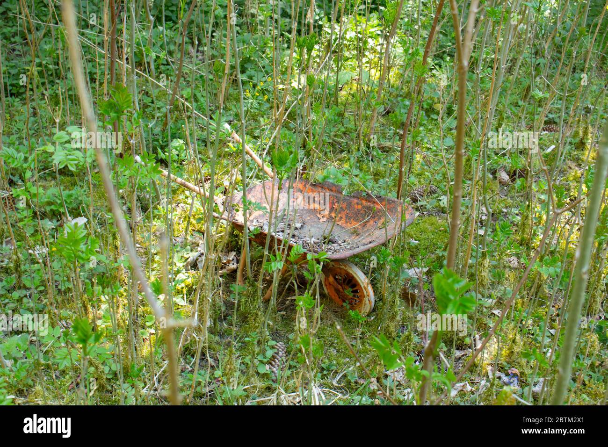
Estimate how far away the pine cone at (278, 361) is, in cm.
284.4
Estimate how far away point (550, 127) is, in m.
5.13
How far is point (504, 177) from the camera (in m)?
4.58
